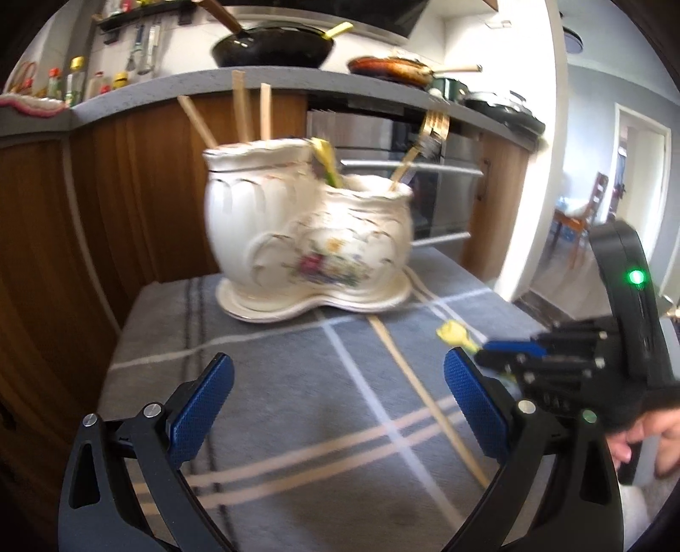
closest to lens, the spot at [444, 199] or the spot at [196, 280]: the spot at [196, 280]
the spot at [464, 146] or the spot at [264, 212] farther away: the spot at [464, 146]
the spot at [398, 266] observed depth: 217mm
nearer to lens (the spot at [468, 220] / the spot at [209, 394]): the spot at [209, 394]
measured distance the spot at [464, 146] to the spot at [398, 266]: 669mm
